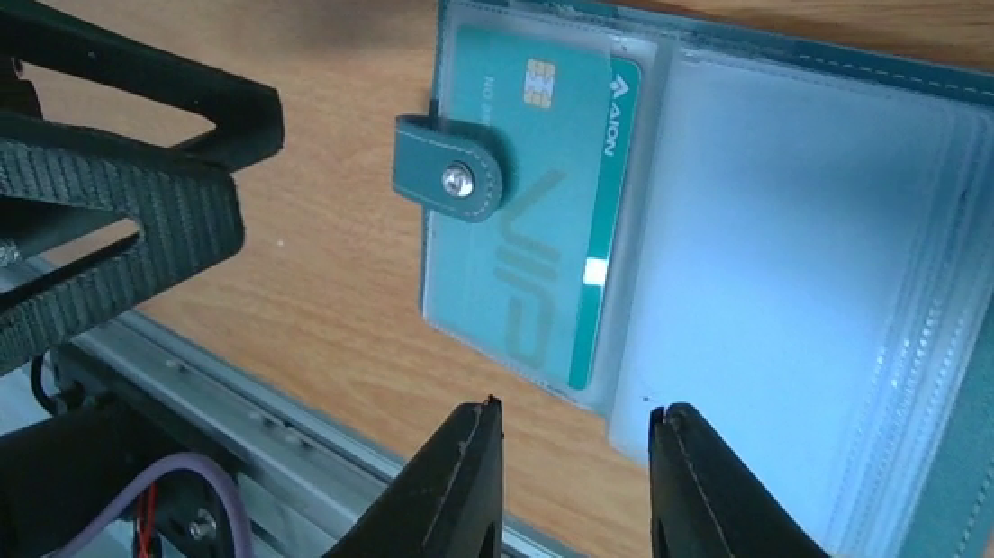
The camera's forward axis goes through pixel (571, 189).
> How far is the teal card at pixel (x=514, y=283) from the fingertips along the camera's axes (x right, y up, z backward)? Express x, y, z in inches as the signed offset from the fingertips to it.
[-0.6, 0.4, -3.6]
